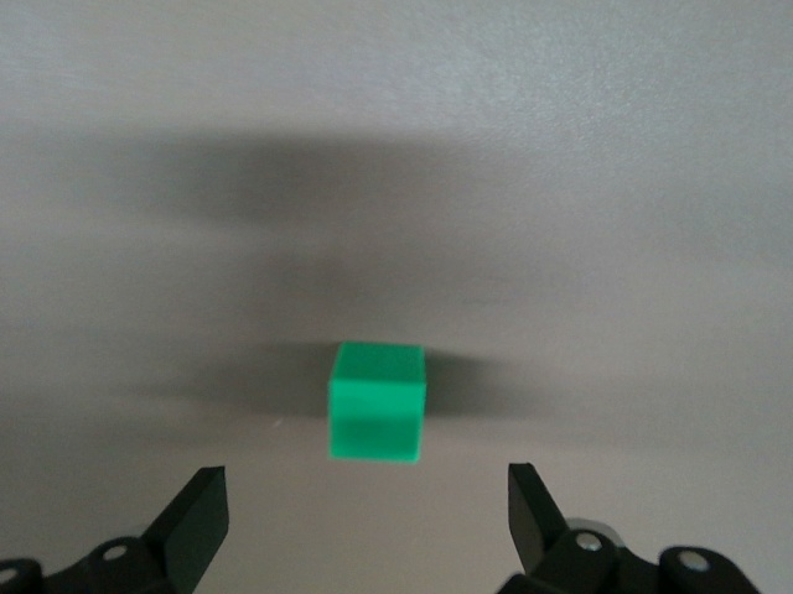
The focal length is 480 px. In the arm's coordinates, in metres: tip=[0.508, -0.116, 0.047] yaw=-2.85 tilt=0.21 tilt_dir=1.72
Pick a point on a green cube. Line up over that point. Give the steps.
Green cube: pixel (378, 380)
Spot straight below the gripper: (373, 430)
Gap right in the picture: about 0.002 m
Gap up in the picture: about 0.020 m
Picture right, in the arm's axes = (cos(yaw), sin(yaw)) = (cos(-2.85), sin(-2.85)) = (-0.958, -0.287)
Picture up, in the arm's axes = (-sin(yaw), cos(yaw)) = (0.287, -0.958)
Move = gap right * picture right + gap up * picture up = 0.002 * (-0.958, -0.287) + 0.020 * (0.287, -0.958) = (0.004, -0.020) m
Goal = tip + move = (0.508, -0.116) + (0.004, -0.020) = (0.512, -0.136) m
Distance to move = sqrt(0.004^2 + (-0.020)^2) = 0.02040 m
Lined up before the move (within 0.02 m)? 0.02040 >= 0.02, so no
